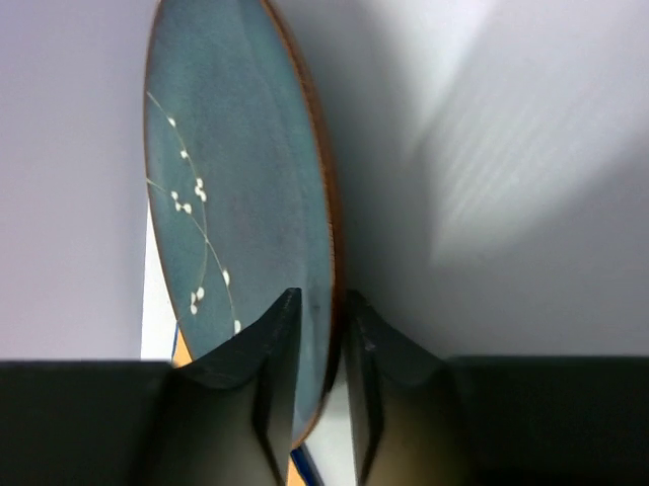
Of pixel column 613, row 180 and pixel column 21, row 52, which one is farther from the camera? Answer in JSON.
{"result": "pixel column 21, row 52"}

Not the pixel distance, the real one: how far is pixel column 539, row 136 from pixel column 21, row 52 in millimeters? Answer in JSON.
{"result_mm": 380}

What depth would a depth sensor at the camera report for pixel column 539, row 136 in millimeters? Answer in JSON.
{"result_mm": 87}

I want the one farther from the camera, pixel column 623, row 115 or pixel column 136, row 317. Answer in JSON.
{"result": "pixel column 136, row 317"}

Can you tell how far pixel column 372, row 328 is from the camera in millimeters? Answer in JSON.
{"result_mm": 101}

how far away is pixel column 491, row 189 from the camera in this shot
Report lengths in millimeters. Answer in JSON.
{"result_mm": 99}

